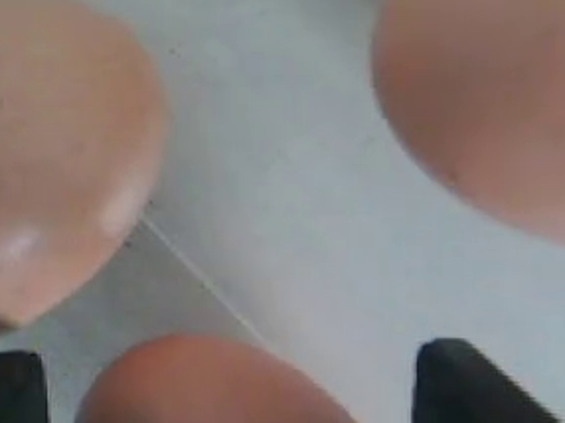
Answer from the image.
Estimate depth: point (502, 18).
About 10.3 centimetres.

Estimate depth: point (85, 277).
About 11.8 centimetres.

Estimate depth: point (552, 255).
About 15.3 centimetres.

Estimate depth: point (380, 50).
About 11.4 centimetres.

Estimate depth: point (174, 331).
About 15.9 centimetres.

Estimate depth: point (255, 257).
About 15.5 centimetres.

